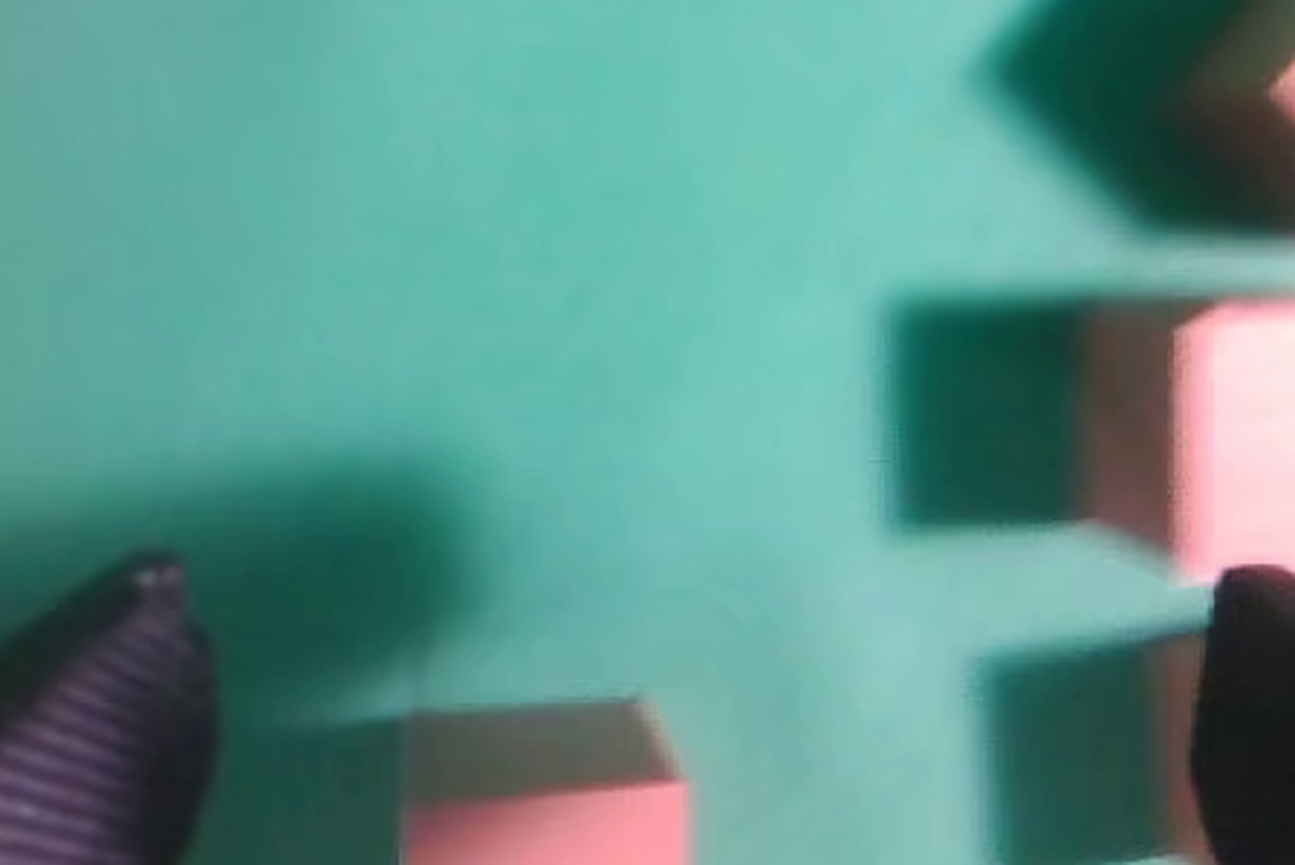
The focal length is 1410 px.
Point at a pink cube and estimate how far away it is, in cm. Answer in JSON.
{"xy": [547, 828], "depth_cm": 13.9}
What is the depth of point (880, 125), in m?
0.183
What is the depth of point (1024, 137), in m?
0.186
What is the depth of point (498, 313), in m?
0.176
